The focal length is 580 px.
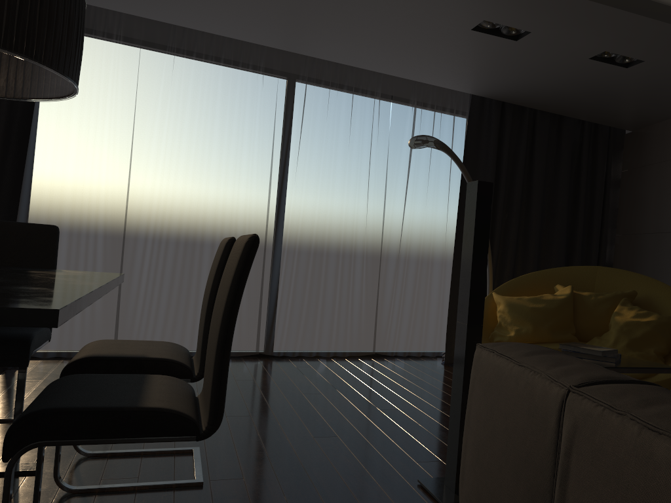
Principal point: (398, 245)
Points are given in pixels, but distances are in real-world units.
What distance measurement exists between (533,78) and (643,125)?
1.82 m

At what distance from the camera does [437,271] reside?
5.70 metres

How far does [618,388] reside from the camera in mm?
1294

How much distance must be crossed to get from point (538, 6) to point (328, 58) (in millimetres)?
1841

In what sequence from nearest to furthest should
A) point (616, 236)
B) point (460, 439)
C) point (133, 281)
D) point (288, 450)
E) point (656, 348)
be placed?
point (460, 439), point (288, 450), point (656, 348), point (133, 281), point (616, 236)

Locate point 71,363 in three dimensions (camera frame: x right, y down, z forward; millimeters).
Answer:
(-1167, 418, 2051)

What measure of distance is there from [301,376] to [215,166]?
6.11 ft

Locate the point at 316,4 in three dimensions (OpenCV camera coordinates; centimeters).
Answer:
(-52, -153, 365)

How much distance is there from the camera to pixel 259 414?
10.6 ft

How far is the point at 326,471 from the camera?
96.7 inches

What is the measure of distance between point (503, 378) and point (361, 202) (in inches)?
149

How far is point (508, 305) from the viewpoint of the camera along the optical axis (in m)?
4.05

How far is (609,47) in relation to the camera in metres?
3.96

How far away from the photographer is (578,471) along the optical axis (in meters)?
1.23

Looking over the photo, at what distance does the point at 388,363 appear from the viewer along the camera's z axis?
5.16 m

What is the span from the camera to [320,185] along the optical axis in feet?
17.0

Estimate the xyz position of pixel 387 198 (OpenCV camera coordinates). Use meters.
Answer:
(-0.11, -0.44, 5.45)

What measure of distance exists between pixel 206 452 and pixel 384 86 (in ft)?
12.5

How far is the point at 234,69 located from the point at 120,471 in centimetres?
351

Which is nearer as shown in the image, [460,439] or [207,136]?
[460,439]

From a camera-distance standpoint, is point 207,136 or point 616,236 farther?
point 616,236

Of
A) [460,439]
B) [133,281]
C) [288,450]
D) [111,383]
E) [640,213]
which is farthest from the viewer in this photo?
[640,213]

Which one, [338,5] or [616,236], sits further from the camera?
[616,236]
